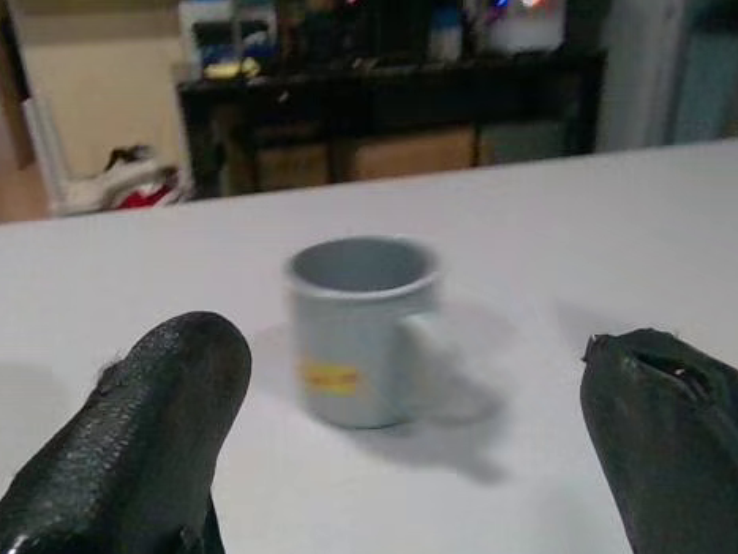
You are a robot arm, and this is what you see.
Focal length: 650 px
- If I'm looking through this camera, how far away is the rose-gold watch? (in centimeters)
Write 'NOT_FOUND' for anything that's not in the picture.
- NOT_FOUND
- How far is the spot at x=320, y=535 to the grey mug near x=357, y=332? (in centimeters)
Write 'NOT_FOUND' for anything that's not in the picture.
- about 9.4 cm
